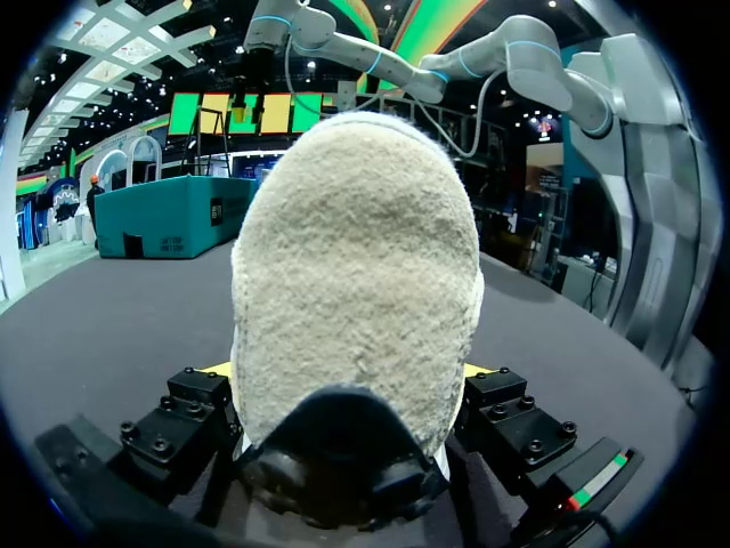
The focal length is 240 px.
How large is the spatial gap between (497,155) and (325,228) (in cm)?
288.7

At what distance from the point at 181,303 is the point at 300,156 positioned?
23.4cm

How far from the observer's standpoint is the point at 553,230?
1723mm

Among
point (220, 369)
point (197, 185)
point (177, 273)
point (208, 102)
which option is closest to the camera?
point (220, 369)

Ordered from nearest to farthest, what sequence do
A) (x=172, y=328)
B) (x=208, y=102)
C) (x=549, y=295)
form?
(x=172, y=328)
(x=549, y=295)
(x=208, y=102)

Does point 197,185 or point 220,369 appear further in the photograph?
point 197,185

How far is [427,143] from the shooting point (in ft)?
0.186

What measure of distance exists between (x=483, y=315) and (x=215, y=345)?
252 mm

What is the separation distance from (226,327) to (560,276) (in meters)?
2.175

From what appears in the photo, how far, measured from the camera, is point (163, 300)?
0.649 feet

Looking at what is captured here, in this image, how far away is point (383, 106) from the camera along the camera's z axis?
188.1 centimetres

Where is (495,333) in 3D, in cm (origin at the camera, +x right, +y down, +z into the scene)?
(12.9, 5.6, 19.3)

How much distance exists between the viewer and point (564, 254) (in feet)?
4.631

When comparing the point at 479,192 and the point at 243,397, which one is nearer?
the point at 243,397

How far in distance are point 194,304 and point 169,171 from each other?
21.652 feet

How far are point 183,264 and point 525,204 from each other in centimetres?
353.9

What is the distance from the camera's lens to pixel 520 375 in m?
0.136

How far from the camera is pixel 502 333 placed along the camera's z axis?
193 mm

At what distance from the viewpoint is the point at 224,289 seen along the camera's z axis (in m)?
0.244

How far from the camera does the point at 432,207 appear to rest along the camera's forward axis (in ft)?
0.172

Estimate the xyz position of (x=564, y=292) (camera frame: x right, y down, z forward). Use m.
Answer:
(1.005, 0.094, 0.851)

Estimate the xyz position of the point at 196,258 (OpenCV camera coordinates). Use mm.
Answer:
(-273, -25, 345)

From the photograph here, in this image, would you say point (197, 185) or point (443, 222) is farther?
point (197, 185)
